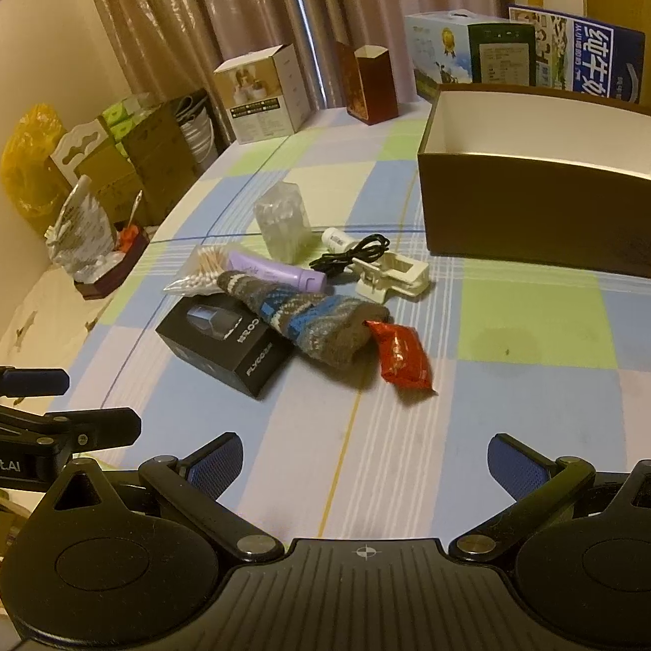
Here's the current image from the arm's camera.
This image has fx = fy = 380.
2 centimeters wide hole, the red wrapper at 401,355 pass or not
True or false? false
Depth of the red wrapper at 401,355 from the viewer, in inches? 11.1 inches
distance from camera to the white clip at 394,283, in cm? 35.6 centimeters
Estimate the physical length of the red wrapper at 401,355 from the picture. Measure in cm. 5.4 centimeters
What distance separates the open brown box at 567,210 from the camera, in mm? 295 millimeters
